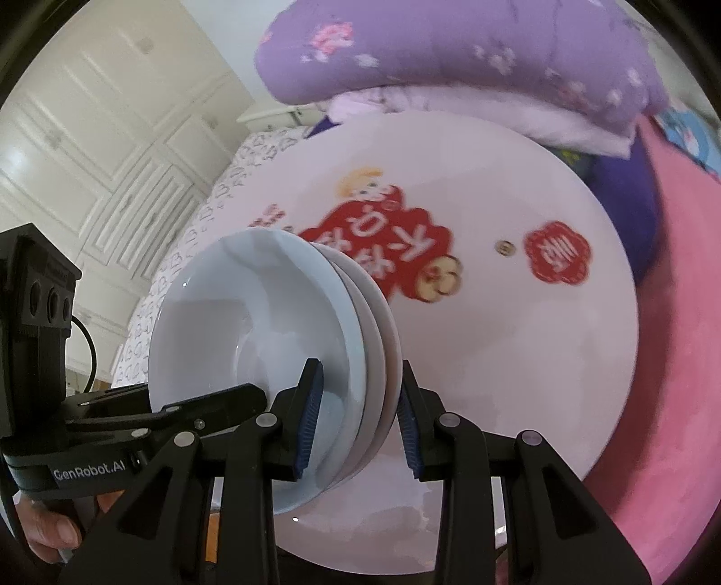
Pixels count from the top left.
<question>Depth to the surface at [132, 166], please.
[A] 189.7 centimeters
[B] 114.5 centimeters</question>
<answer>B</answer>
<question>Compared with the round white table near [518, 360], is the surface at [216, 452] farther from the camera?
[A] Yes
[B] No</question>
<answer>B</answer>
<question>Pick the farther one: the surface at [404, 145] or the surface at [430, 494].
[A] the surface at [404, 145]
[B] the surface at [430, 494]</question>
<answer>A</answer>
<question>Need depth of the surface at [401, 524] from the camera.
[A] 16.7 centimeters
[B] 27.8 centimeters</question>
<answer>A</answer>
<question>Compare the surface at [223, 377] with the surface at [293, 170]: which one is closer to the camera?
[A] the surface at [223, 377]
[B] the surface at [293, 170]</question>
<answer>A</answer>
